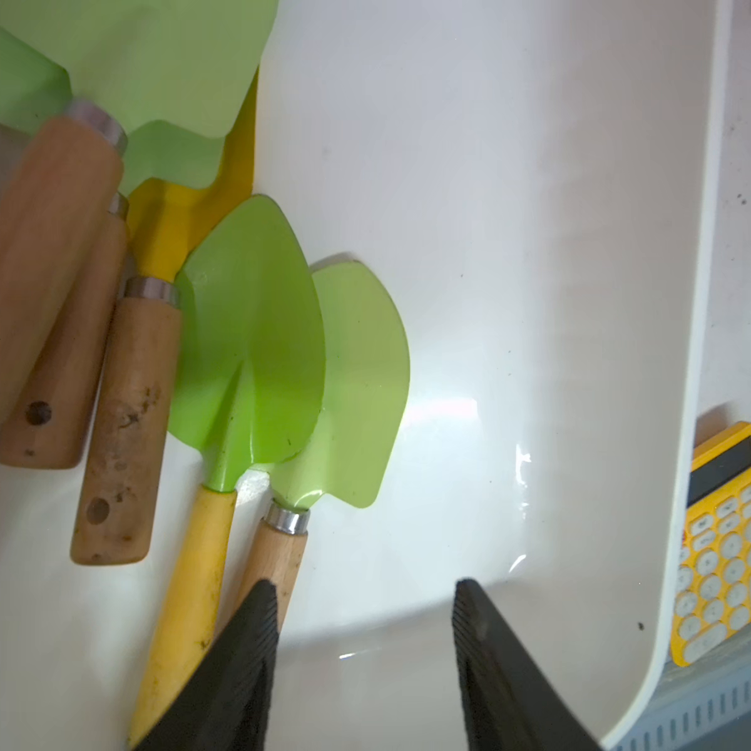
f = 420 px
Operator: if the hand moves 76 mm straight ahead, does it still fall short of the handle at (117, 502)
True or false?
Robot: false
Operator: Check whether the end effector's approach axis comes within 51 mm of the handle at (117, 502). True or false?
Robot: false
Operator: what's the forward distance to the shovel at (338, 465) from the fingertips along the gripper's axis
Measure in millimetres.
Robot: approximately 84 mm
Operator: Horizontally speaking, is the shovel at (338, 465) right of the tool tip? True or false?
Robot: false
